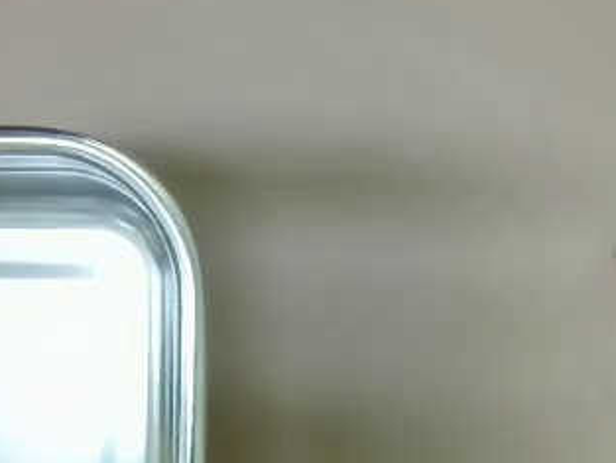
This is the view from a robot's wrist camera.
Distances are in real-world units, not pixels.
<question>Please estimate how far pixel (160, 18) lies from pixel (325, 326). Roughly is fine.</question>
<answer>They're about 9 cm apart.</answer>
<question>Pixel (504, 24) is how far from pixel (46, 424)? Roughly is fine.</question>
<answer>16 cm</answer>
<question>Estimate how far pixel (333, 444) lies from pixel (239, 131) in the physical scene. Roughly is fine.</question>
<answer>Close to 8 cm.</answer>
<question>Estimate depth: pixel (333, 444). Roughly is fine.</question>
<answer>Maybe 17 cm.</answer>
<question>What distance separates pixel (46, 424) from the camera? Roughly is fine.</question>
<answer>Estimated at 17 cm.</answer>
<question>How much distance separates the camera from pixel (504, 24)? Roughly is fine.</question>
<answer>About 18 cm.</answer>
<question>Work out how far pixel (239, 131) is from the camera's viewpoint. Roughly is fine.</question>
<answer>Depth: 17 cm.</answer>
